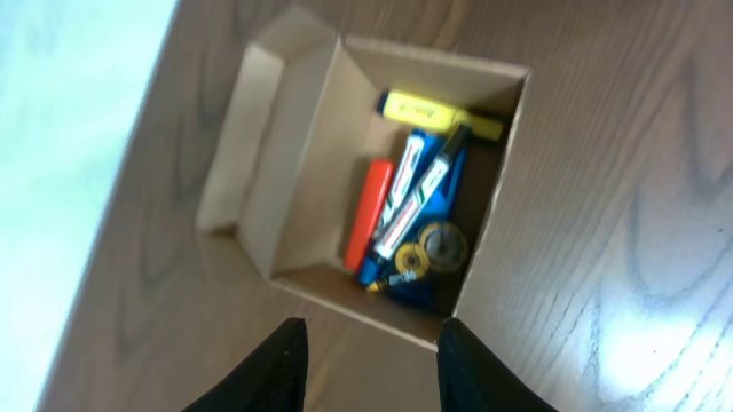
From the lens, pixel x=133, y=189 is about 45.4 centimetres away.
The distance separating pixel x=158, y=164 and pixel x=29, y=285 is roughly 20.7 centimetres.
The estimated depth of pixel x=8, y=355 from the camera is 43.7 centimetres.
From the lens, pixel x=115, y=174 is about 46.4 centimetres away.
Of pixel x=661, y=174 and pixel x=158, y=164, the one nearer the lens is pixel x=661, y=174.
